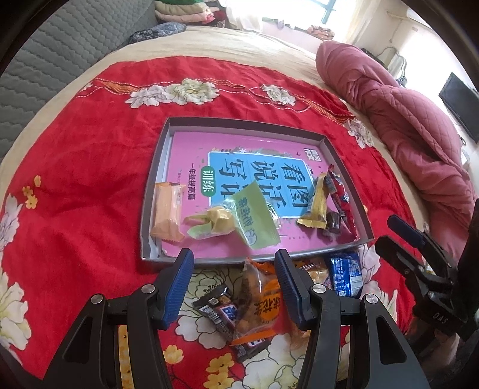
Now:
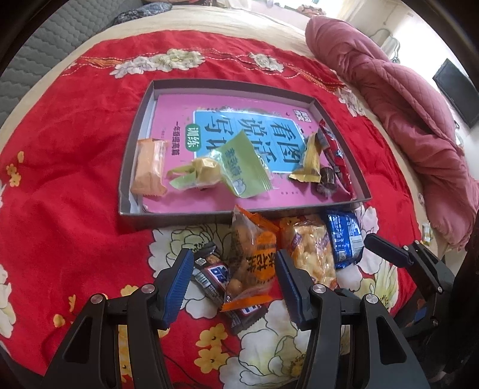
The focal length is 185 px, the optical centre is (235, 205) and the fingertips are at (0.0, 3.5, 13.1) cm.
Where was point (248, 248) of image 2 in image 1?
[256, 295]
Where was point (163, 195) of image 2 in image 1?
[181, 241]
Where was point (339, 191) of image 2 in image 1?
[344, 232]
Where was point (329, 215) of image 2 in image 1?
[332, 258]
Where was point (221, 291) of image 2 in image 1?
[231, 328]
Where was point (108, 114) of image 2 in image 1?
[125, 150]
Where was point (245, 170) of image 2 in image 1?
[256, 220]
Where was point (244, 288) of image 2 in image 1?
[251, 328]
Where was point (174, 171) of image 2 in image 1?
[191, 217]
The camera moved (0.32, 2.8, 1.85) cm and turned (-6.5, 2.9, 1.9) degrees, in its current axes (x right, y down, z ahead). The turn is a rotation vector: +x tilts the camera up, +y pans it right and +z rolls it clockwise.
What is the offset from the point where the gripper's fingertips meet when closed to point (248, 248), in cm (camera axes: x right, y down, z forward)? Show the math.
Same point in image 1: (256, 295)
Lens distortion: too large to triangulate
Depth ≈ 13.6 cm
Right of the camera = (x - centre x) · depth / focal length = (248 - 235) · 13.6 / 185 = 1.0 cm
Down from the camera = (y - centre y) · depth / focal length = (248 - 205) · 13.6 / 185 = 3.2 cm
From the fingertips = (right, down, depth) - fingertips = (1.0, 3.2, 13.6) - (0.0, 3.5, 13.1) = (1.0, -0.3, 0.5) cm
Between the fingers? maybe
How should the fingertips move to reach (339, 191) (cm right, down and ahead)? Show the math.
Same point in image 1: (344, 232)
Lens distortion: too large to triangulate
Depth ≈ 22.5 cm
Right of the camera ≈ 14.3 cm
Down from the camera ≈ -1.9 cm
From the fingertips = (right, down, depth) - fingertips = (14.3, -1.9, 22.5) - (0.0, 3.5, 13.1) = (14.3, -5.4, 9.4) cm
Between the fingers? no
